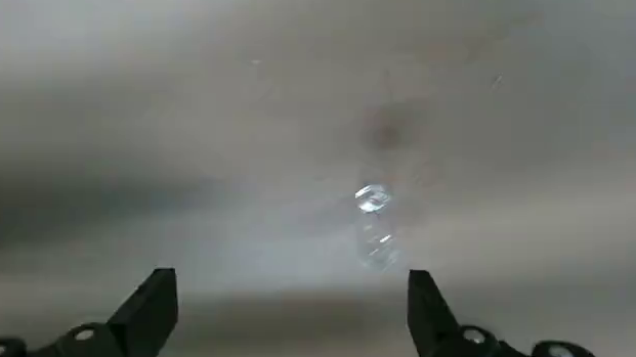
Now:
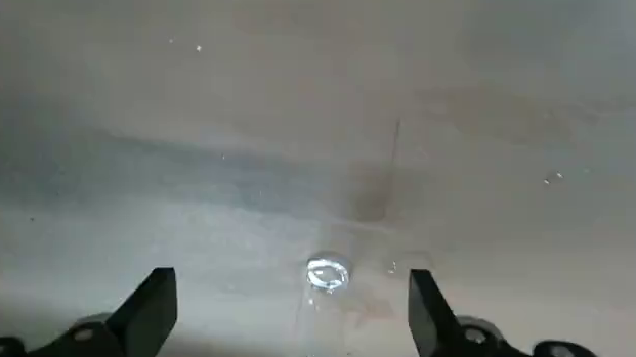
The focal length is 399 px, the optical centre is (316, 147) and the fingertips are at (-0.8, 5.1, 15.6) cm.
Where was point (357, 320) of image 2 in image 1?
[405, 233]
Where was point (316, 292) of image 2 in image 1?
[367, 217]
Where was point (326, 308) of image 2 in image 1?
[379, 229]
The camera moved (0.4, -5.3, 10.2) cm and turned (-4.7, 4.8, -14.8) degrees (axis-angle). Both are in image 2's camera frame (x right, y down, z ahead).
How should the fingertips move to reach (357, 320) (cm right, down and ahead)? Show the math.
Same point in image 1: (405, 233)
Lens distortion: small
With the camera's turn undone = (405, 233) rotated by (4.7, -4.8, 14.8) degrees = (350, 214)
Parallax in y = 214 − 320 = -106 px
Pixels from centre = 214 − 147 = 67 px
Depth = (focal length × move down − pixels from centre × move ahead) ÷ parallax = (399 × (-5.3) − 67 × 10.2) ÷ (-106) = (-2114.7 − 683.4) ÷ (-106) = -2798.1 ÷ (-106) = 26.4 cm
Right of the camera = (x − centre x) × depth ÷ focal length = (357 − 316) × 26.4 ÷ 399 = 2.7 cm
Down from the camera = (y − centre y) × depth ÷ focal length = (320 − 147) × 26.4 ÷ 399 = 11.4 cm
From the fingertips = (right, down, depth) − fingertips = (2.7, 11.4, 26.4) − (-0.8, 5.1, 15.6) = (3.5, 6.3, 10.8) cm
Between the fingers? no
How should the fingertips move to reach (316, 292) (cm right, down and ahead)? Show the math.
Same point in image 1: (367, 217)
Lens distortion: small
With the camera's turn undone = (367, 217) rotated by (4.7, -4.8, 14.8) degrees = (318, 190)
Parallax in y = 190 − 292 = -102 px
Pixels from centre = 190 − 147 = 43 px
Depth = (focal length × move down − pixels from centre × move ahead) ÷ parallax = (399 × (-5.3) − 43 × 10.2) ÷ (-102) = (-2114.7 − 438.6) ÷ (-102) = -2553.3 ÷ (-102) = 25.0 cm
Right of the camera = (x − centre x) × depth ÷ focal length = (316 − 316) × 25.0 ÷ 399 = 0.0 cm
Down from the camera = (y − centre y) × depth ÷ focal length = (292 − 147) × 25.0 ÷ 399 = 9.1 cm
From the fingertips = (right, down, depth) − fingertips = (0.0, 9.1, 25.0) − (-0.8, 5.1, 15.6) = (0.8, 4.0, 9.4) cm
Between the fingers? no
